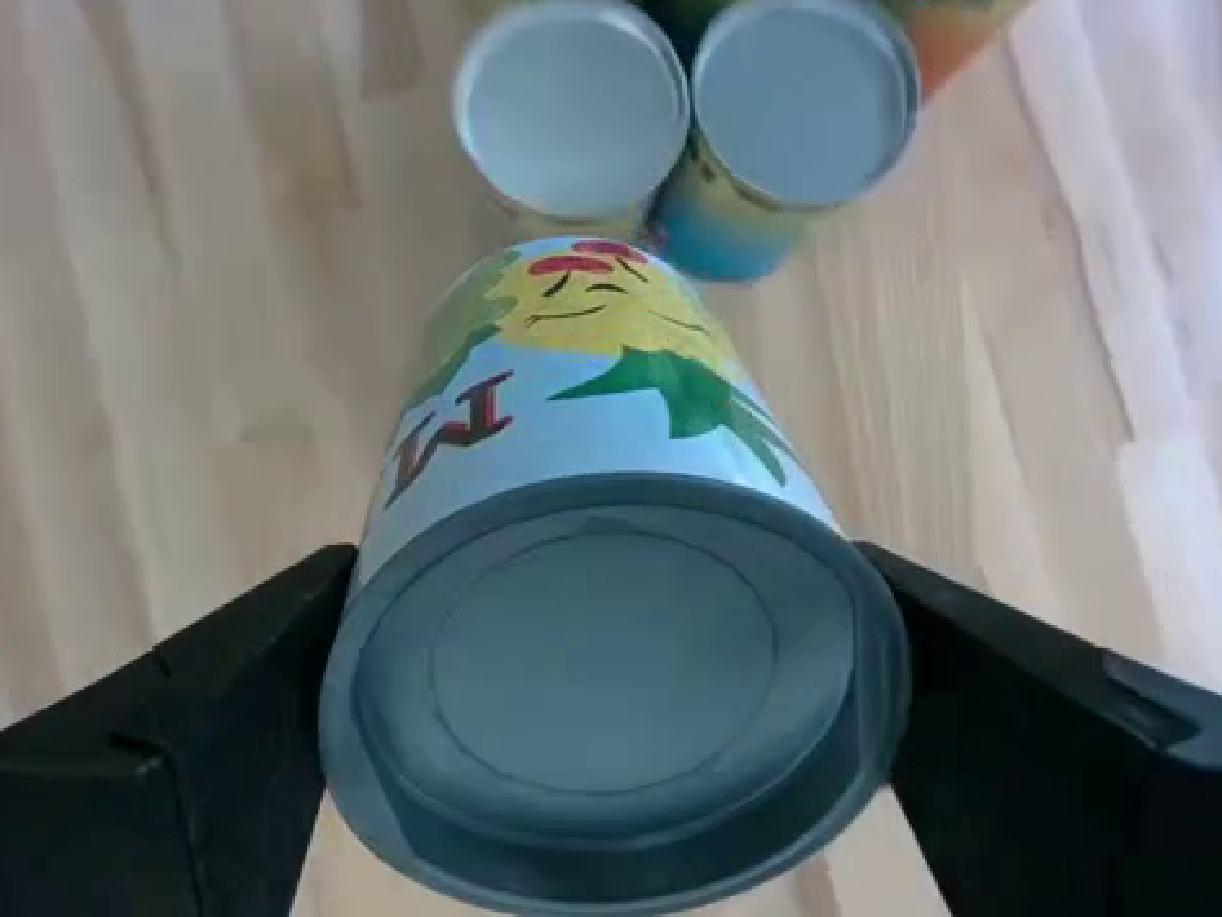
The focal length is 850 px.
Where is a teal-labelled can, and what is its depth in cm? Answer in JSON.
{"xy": [807, 65], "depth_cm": 25.7}
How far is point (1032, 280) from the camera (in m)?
0.388
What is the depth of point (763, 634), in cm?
9.1
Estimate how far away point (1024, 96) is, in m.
0.395
